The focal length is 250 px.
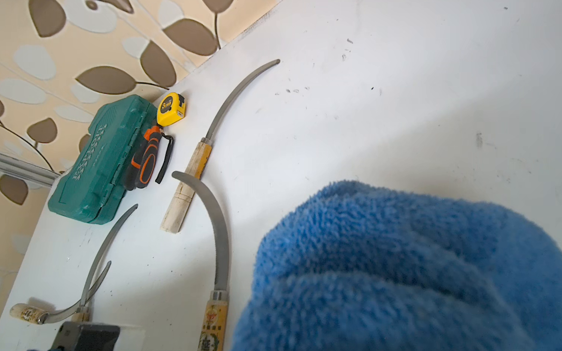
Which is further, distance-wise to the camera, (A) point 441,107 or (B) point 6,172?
(B) point 6,172

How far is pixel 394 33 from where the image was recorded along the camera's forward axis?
0.960 feet

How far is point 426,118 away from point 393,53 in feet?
0.310

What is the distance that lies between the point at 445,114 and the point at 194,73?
49.1cm

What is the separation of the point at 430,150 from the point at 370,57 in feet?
0.453

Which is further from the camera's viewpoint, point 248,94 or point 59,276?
point 59,276

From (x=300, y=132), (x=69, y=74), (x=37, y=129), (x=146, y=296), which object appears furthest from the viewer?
(x=37, y=129)

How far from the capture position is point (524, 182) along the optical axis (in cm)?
17.6

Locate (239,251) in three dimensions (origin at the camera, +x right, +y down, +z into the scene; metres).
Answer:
(-0.047, 0.081, 0.289)

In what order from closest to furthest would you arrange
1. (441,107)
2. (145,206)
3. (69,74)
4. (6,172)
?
(441,107) < (145,206) < (69,74) < (6,172)

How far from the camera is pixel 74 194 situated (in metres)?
0.476

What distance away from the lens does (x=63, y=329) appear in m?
0.195

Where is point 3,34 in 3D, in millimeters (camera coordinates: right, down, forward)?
(-508, -241, 470)

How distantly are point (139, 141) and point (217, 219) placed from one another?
29.5cm

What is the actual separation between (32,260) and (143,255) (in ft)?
1.509

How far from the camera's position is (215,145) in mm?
397

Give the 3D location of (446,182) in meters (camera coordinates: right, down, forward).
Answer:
(0.136, 0.006, 0.203)

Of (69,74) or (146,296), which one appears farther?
(69,74)

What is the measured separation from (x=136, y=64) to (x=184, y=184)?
1.124 ft

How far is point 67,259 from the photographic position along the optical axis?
1.695 ft

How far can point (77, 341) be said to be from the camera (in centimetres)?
18.0

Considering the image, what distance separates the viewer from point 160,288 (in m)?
0.336

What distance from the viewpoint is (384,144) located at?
244 millimetres
